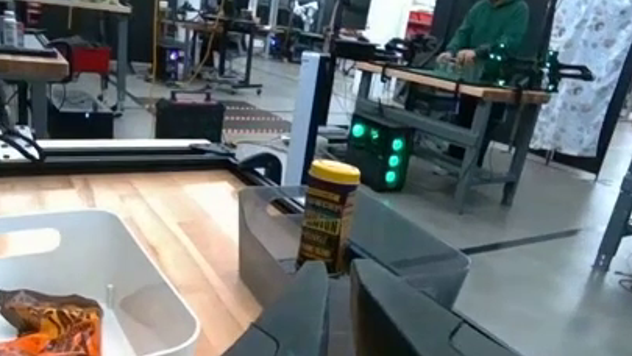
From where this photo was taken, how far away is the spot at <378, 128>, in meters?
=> 3.791m
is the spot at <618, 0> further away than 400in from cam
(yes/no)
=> no
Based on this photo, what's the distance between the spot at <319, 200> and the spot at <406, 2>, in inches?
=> 187.3in
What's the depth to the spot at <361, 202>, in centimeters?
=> 55.0cm
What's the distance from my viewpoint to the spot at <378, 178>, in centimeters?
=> 379.7cm
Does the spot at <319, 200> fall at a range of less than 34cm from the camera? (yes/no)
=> no
